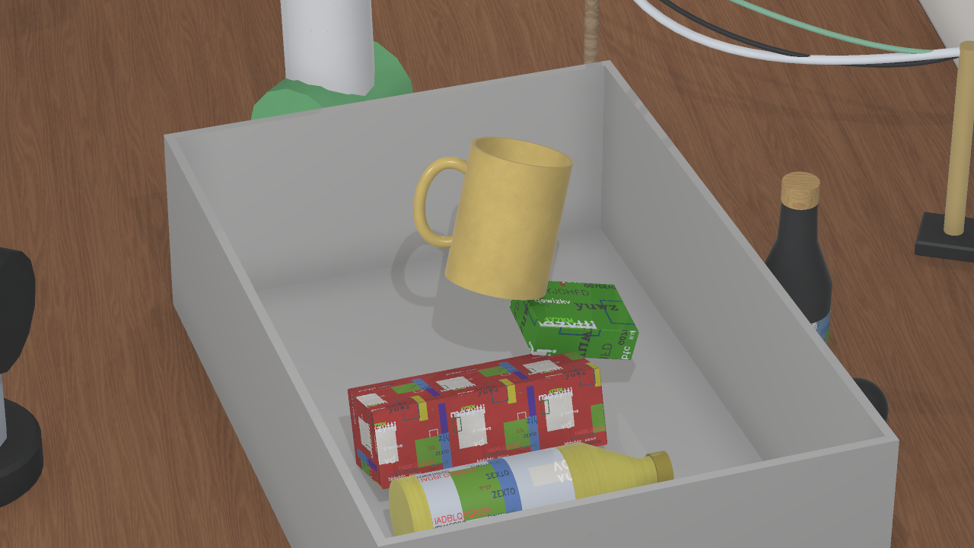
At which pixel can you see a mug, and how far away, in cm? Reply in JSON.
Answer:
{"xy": [501, 216], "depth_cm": 274.8}

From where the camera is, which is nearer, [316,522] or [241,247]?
[316,522]

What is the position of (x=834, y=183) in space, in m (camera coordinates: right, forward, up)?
(0.318, 3.152, 0.083)

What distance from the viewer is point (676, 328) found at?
2931 mm

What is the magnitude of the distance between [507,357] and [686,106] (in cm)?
46.1

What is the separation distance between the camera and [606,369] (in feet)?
9.492

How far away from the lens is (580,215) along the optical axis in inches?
120.69

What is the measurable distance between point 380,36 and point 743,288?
29.11 inches

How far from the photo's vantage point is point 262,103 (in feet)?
9.896

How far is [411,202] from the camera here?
299.8cm

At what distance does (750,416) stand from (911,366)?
0.607 ft

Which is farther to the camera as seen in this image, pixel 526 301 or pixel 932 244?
pixel 932 244

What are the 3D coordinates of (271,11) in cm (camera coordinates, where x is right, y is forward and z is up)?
(-21.5, 342.7, 26.2)

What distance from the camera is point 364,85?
9.882 ft

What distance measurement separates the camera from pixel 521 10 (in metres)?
3.430

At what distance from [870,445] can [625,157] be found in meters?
0.542

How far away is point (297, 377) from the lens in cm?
258.7

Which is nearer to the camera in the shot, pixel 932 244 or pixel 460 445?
pixel 460 445
